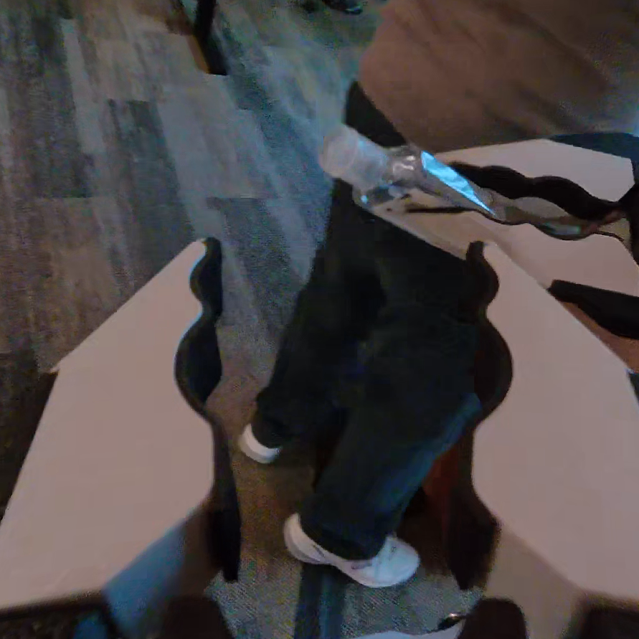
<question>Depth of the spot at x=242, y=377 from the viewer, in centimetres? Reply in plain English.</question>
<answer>The camera sees the spot at x=242, y=377 at a depth of 143.6 centimetres.</answer>
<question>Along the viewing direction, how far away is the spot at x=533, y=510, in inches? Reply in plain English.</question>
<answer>Looking through the camera, the spot at x=533, y=510 is about 2.8 inches away.</answer>
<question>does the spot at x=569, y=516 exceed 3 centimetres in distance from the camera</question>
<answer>yes</answer>
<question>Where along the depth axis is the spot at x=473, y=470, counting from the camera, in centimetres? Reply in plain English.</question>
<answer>From where the picture was taken, the spot at x=473, y=470 is about 7.6 centimetres away.</answer>
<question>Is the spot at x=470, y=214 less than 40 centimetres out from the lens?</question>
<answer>yes</answer>
